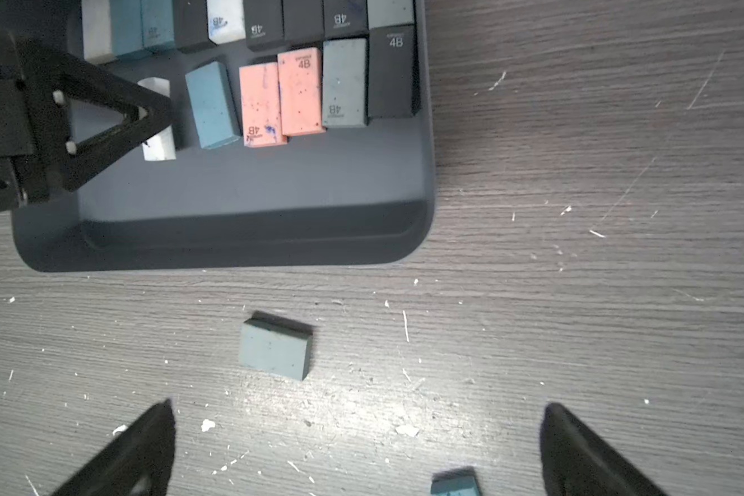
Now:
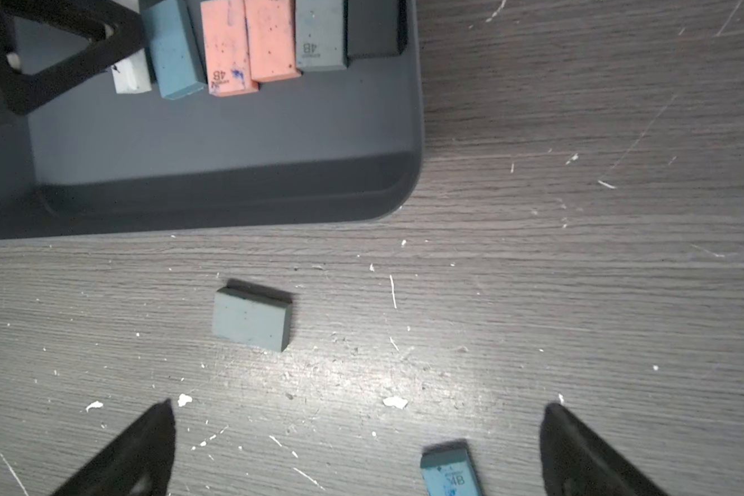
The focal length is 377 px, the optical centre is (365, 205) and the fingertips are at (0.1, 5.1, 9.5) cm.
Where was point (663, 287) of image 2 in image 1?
[650, 327]
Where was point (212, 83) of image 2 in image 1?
[247, 137]
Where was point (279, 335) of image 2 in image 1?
[300, 364]
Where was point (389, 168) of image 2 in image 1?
[403, 214]
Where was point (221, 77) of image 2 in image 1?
[255, 131]
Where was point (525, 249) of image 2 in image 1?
[526, 290]
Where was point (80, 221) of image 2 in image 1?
[119, 256]
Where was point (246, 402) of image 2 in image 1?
[267, 428]
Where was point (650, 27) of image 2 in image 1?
[631, 99]
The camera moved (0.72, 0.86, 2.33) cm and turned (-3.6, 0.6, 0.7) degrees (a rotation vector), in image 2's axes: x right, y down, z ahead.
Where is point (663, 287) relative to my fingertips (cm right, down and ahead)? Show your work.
Same point in image 1: (650, 327)
Lens distortion: small
With the camera's turn undone = (650, 327) rotated by (3.6, -0.6, -0.7) degrees = (640, 297)
Disparity in x = 640 - 663 = -23 px
Pixels from centre = 640 - 365 = 275 px
Depth = (focal length * move right - pixels from centre * move ahead) / disparity = (377 * 0.72 - 275 * 2.33) / (-23) = (271.44 - 640.75) / (-23) = -369.31 / (-23) = 16.1 cm
Right of the camera: about 12.7 cm
Down from the camera: about 3.3 cm
From the fingertips = (right, down, depth) - fingertips = (12.7, 3.3, 16.1) - (0.1, 5.1, 9.5) = (12.6, -1.8, 6.6) cm
Would the fingertips close on that exact spot? no
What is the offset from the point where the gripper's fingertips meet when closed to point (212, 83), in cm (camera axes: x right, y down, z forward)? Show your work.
Same point in image 1: (247, 137)
Lens distortion: small, but non-square pixels can throw off triangulation
Depth: about 20.1 cm
Right of the camera: about -8.2 cm
Down from the camera: about -6.0 cm
From the fingertips = (right, down, depth) - fingertips = (-8.2, -6.0, 20.1) - (0.1, 5.1, 9.5) = (-8.3, -11.1, 10.6) cm
Would the fingertips close on that exact spot? no
